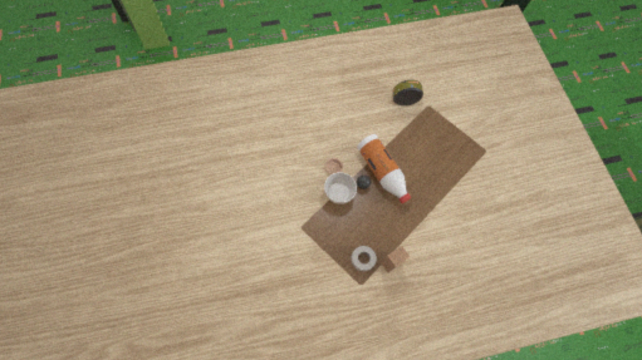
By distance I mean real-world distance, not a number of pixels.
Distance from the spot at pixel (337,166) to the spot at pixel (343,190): 3.0 inches
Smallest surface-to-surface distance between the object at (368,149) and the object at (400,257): 5.1 inches
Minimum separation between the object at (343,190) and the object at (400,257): 6.8 inches
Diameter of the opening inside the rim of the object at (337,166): 1.7 inches
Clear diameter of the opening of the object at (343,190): 3.2 inches
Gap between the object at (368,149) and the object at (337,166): 2.3 inches
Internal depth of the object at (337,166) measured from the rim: 0.3 inches
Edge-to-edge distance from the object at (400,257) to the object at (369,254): 0.5 inches
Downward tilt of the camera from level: 66°
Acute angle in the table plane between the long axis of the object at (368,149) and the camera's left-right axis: 60°
